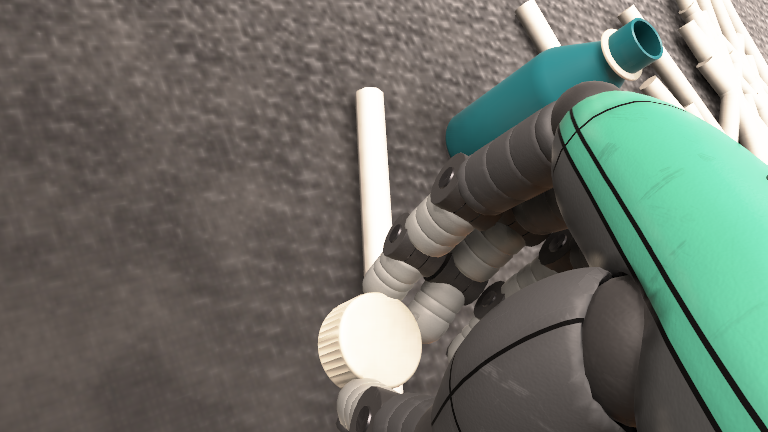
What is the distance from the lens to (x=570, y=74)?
1.080ft

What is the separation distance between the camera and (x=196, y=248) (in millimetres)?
296

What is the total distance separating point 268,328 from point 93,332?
7.3cm

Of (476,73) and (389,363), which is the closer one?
(389,363)

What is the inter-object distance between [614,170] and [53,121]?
0.248 m

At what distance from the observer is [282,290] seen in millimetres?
312

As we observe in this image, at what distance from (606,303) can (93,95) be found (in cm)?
26.3

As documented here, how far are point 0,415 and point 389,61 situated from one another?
0.882 feet

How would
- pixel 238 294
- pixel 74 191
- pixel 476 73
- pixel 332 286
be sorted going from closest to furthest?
pixel 74 191 < pixel 238 294 < pixel 332 286 < pixel 476 73

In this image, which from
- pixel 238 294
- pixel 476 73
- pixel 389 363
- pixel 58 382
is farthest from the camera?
pixel 476 73

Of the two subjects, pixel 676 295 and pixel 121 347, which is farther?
pixel 121 347

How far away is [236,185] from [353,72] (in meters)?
0.107

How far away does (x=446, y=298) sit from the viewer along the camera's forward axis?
0.198 meters

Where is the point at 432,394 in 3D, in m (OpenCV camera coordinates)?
(0.024, 0.090, 0.337)

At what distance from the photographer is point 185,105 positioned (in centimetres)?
31.7

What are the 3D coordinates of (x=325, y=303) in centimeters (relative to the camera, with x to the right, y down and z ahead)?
(-2.8, 4.2, 32.1)

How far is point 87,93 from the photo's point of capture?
29.3cm

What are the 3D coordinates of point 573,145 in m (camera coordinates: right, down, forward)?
(0.035, -0.013, 0.122)

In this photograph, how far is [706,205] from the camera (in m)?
0.094

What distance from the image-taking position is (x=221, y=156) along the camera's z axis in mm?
318

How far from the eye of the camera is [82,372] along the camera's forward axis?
0.837 feet

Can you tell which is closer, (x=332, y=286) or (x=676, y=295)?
(x=676, y=295)

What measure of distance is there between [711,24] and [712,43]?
2.4cm
